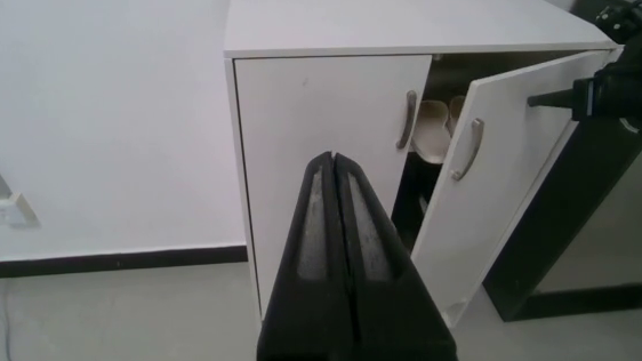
Using depth, how far is pixel x=205, y=137 from pixel x=71, y=37 in metres? No need to be exact.
Answer:
0.30
Depth order question: does pixel x=71, y=37 come after pixel x=503, y=326 going away from the camera?
Answer:
no
What is the distance between the camera and pixel x=208, y=16 in metres? No need to be exact.
Answer:
0.65
i need the depth for pixel x=616, y=169
In metres, please. No need to be exact.
Answer:
0.67
